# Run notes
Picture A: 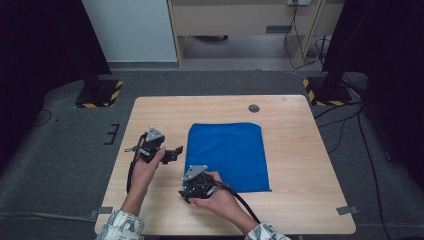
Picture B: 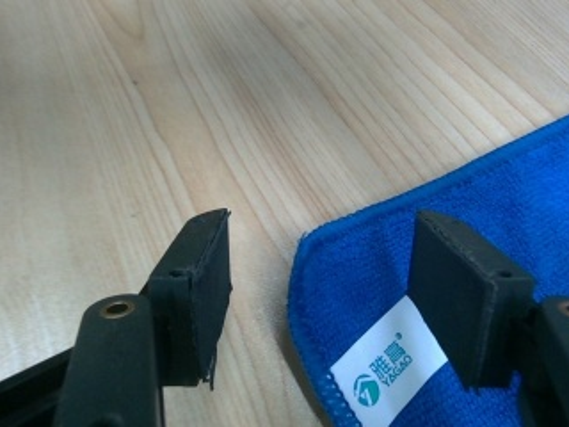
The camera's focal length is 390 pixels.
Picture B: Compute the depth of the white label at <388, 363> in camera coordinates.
11.2 centimeters, roughly.

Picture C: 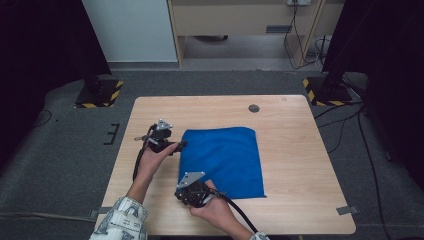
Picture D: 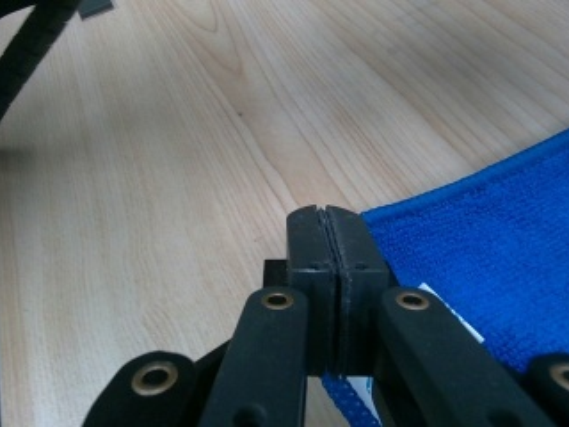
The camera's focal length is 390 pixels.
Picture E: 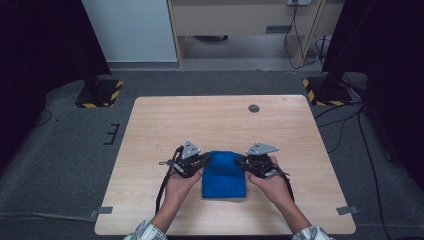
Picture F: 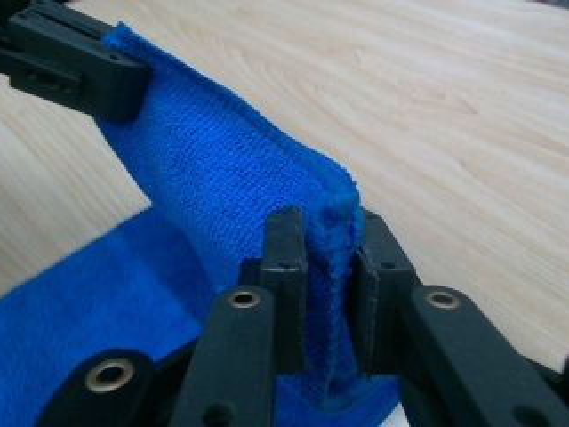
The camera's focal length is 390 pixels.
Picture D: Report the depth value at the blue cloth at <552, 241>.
It's roughly 13.1 centimeters from the lens.

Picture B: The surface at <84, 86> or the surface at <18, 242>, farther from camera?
The surface at <84, 86>.

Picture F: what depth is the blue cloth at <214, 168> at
12.9 centimeters, roughly.

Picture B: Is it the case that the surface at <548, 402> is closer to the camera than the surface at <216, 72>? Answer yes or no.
yes

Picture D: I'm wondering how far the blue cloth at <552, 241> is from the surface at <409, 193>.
Around 5.0 centimeters, point to point.

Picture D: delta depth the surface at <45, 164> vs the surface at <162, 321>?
Depth difference is 4.5 centimeters.

